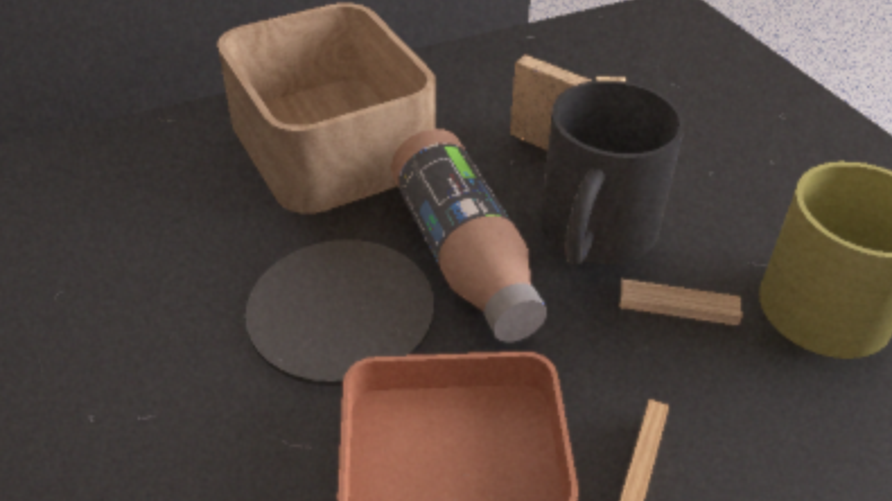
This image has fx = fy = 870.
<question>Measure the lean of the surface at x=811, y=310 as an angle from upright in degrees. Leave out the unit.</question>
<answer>0</answer>
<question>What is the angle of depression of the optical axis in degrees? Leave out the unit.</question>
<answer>45</answer>
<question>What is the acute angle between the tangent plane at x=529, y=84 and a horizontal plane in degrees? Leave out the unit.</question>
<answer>90</answer>
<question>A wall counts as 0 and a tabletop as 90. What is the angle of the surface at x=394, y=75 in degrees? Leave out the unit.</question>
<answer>0</answer>
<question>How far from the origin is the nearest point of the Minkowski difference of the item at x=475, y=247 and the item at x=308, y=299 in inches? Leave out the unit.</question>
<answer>0.4</answer>
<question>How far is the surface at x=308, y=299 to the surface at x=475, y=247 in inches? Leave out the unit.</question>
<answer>3.9</answer>
